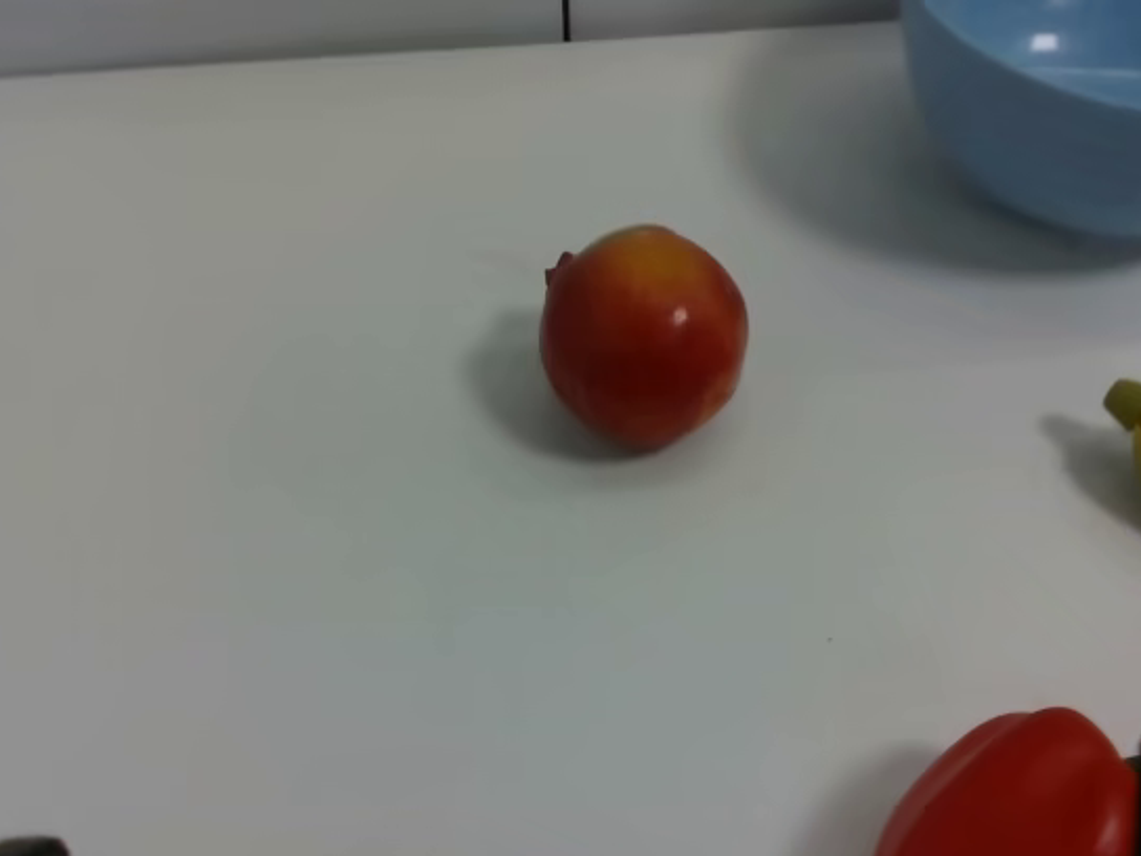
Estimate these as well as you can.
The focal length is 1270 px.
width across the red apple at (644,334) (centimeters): 7.3
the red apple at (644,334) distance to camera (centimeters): 42.4
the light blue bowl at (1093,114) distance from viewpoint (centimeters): 43.5
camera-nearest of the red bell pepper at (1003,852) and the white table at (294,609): red bell pepper
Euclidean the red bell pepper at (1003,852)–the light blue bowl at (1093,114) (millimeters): 259
